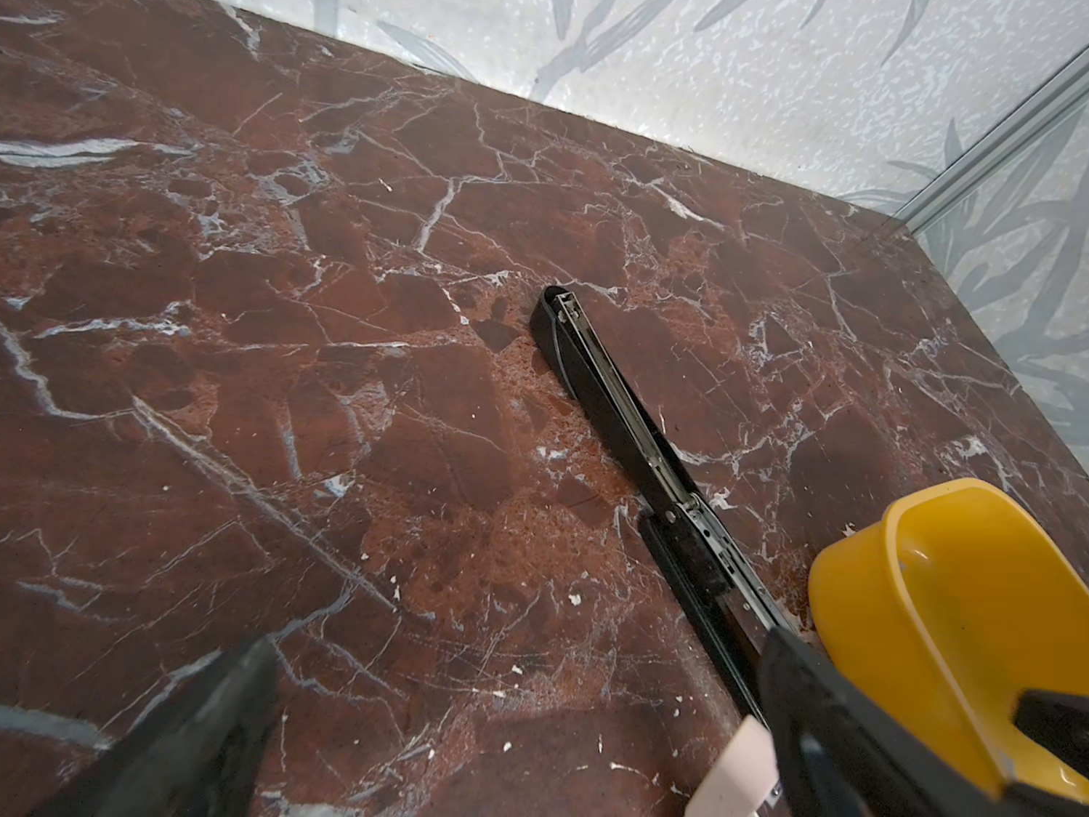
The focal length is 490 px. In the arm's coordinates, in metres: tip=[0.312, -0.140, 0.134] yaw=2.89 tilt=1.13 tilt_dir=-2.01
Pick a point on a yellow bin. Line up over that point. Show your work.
Yellow bin: pixel (957, 612)
Going straight down, the gripper lands at: (393, 714)
Error right in the image ≈ 0.360 m
Error up in the image ≈ 0.057 m
Image right, in the arm's axes = (cos(yaw), sin(yaw)) = (cos(2.89), sin(2.89)) = (-0.969, 0.249)
Image up, in the arm's axes = (-sin(yaw), cos(yaw)) = (-0.249, -0.969)
Move = error right × image right + error up × image up = 0.360 × (-0.969, 0.249) + 0.057 × (-0.249, -0.969) = (-0.363, 0.034) m
New position = tip + move = (0.312, -0.140) + (-0.363, 0.034) = (-0.051, -0.106) m
Distance to move = √((-0.363)² + 0.034²) = 0.365 m
Lined up before moving (within 0.02 m)? 0.365 ≥ 0.02, so no
